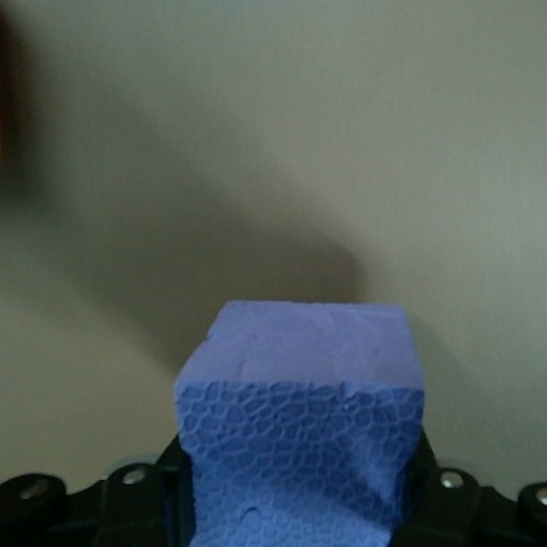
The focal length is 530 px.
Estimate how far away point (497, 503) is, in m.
0.114
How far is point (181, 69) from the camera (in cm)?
18.2
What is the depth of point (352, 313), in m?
0.165
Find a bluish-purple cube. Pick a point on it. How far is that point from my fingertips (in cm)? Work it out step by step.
Where the fingertips would meet: pixel (307, 448), depth ≈ 16.4 cm
Bluish-purple cube: pixel (301, 395), depth ≈ 12.1 cm
Forward = object depth − fingertip depth = 12.1 − 16.4 = -4.3 cm
Right of the fingertips ≈ 0.1 cm
Down from the fingertips ≈ -2.9 cm
Total distance = √(forward² + right² + down²) = √((-4.3)² + 0.1² + (-2.9)²) = 5.2 cm
